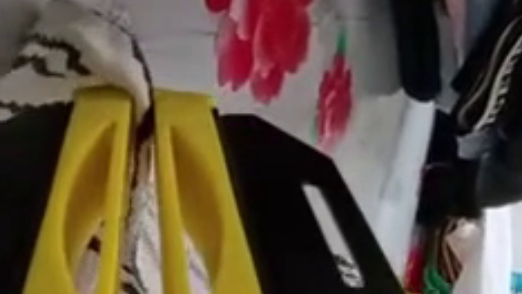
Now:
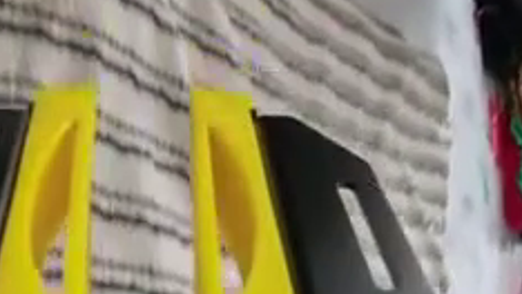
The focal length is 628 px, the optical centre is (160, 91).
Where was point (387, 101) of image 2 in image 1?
out of view
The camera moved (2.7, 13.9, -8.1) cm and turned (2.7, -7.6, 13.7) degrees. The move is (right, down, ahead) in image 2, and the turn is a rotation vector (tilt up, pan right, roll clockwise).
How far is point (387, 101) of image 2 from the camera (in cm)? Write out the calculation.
In image 1: out of view, so can't triangulate
Depth by eye ≈ 46.6 cm
